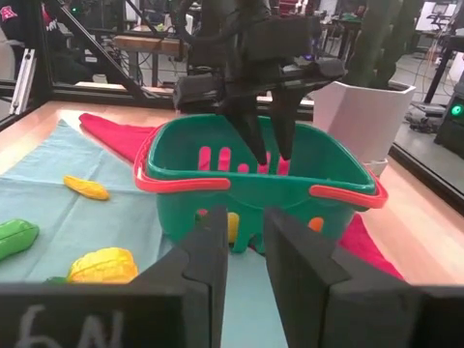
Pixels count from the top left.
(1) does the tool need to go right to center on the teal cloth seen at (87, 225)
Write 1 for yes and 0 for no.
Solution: 0
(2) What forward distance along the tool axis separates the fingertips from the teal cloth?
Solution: approximately 20.3 centimeters
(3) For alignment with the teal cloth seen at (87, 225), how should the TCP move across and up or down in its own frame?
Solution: 14.4 centimeters left and 11.8 centimeters down
